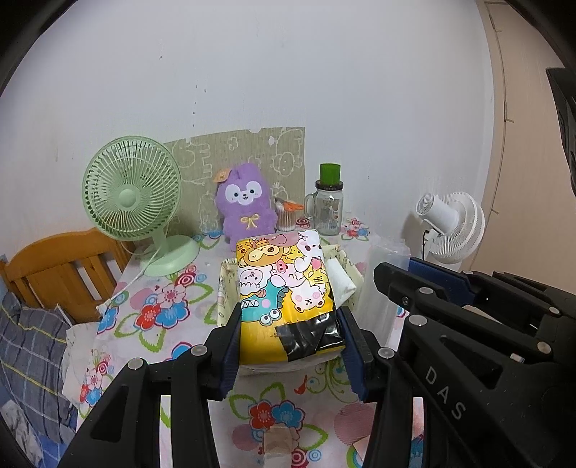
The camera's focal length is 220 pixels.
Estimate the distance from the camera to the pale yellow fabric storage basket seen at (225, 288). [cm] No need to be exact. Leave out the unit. 29
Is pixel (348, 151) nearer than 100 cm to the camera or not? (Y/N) Y.
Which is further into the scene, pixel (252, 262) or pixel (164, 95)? pixel (164, 95)
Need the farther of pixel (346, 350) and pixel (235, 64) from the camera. pixel (235, 64)
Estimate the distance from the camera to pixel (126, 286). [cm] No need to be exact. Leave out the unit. 41
